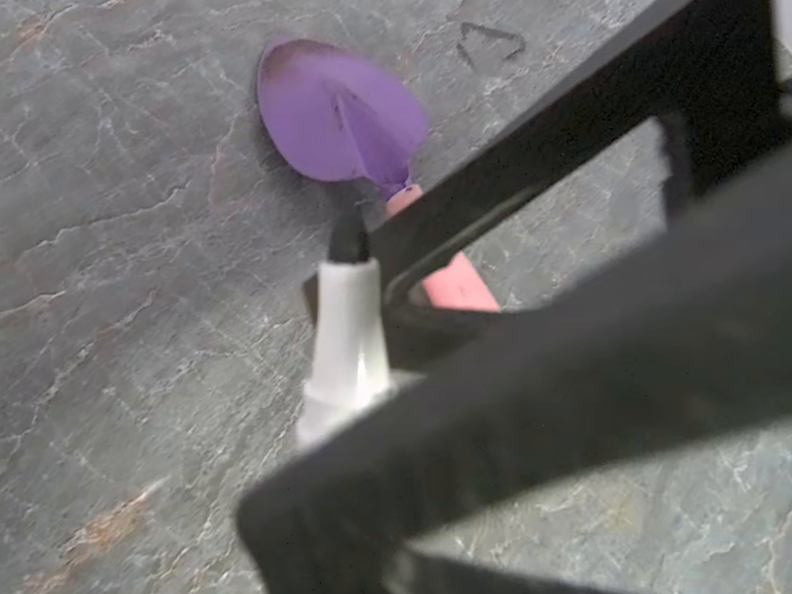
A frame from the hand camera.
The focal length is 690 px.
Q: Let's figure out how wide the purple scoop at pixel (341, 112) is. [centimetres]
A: 8.0 centimetres
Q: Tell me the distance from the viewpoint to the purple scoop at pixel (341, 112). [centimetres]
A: 30.6 centimetres
